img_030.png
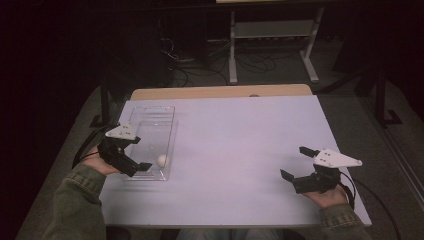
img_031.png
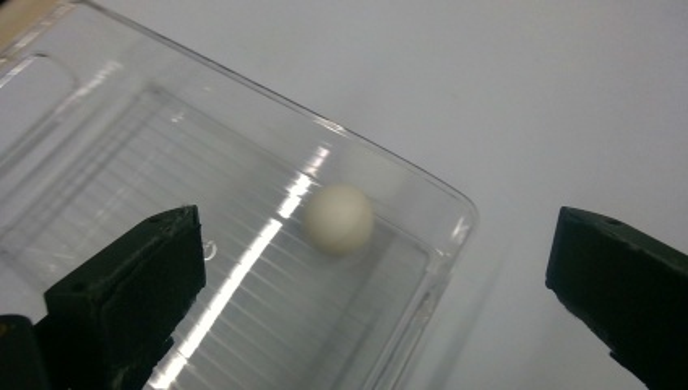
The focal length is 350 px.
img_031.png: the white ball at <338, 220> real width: 0.038 meters
